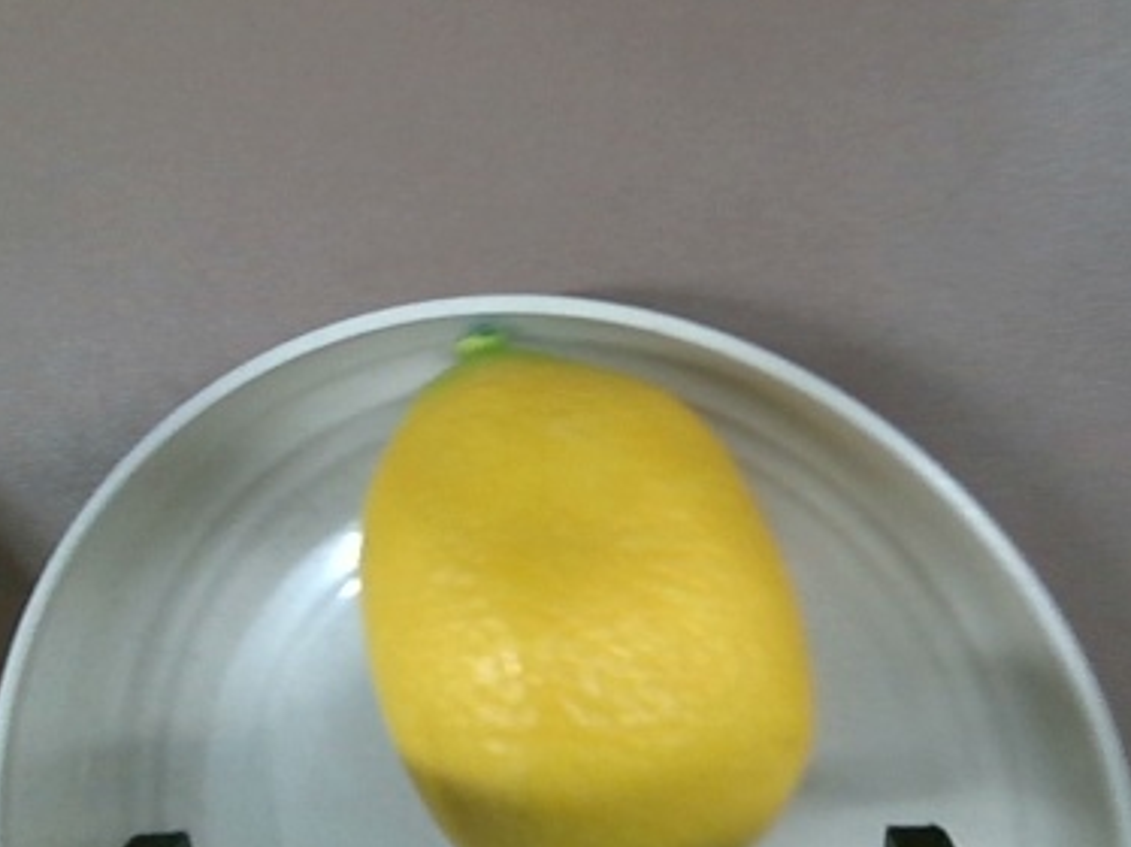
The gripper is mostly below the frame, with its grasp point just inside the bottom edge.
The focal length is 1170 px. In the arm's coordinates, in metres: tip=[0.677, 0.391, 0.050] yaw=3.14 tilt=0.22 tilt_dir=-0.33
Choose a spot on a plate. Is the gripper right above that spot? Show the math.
Plate: pixel (185, 688)
Going straight down, the gripper lands at: (544, 845)
Gap right in the image ≈ -0.088 m
Gap up in the image ≈ 0.004 m
Image right, in the arm's axes = (cos(yaw), sin(yaw)) = (cos(3.14), sin(3.14)) = (-1.000, 0.002)
Image up, in the arm's axes = (-sin(yaw), cos(yaw)) = (-0.002, -1.000)
Move = gap right × image right + gap up × image up = -0.088 × (-1.000, 0.002) + 0.004 × (-0.002, -1.000) = (0.088, -0.004) m
Goal = tip + move = (0.677, 0.391) + (0.088, -0.004) = (0.765, 0.387) m
Length of the move = √(0.088² + (-0.004)²) = 0.088 m
Lined up (within 0.02 m)? 0.088 ≥ 0.02, so no
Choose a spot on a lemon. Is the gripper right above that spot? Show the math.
Lemon: pixel (585, 612)
Going straight down, the gripper lands at: (544, 845)
Gap right in the image ≈ 0.008 m
Gap up in the image ≈ 0.034 m
Image right, in the arm's axes = (cos(yaw), sin(yaw)) = (cos(3.14), sin(3.14)) = (-1.000, 0.002)
Image up, in the arm's axes = (-sin(yaw), cos(yaw)) = (-0.002, -1.000)
Move = gap right × image right + gap up × image up = 0.008 × (-1.000, 0.002) + 0.034 × (-0.002, -1.000) = (-0.008, -0.034) m
Goal = tip + move = (0.677, 0.391) + (-0.008, -0.034) = (0.669, 0.357) m
Length of the move = √((-0.008)² + (-0.034)²) = 0.035 m
Lined up (within 0.02 m)? 0.035 ≥ 0.02, so no
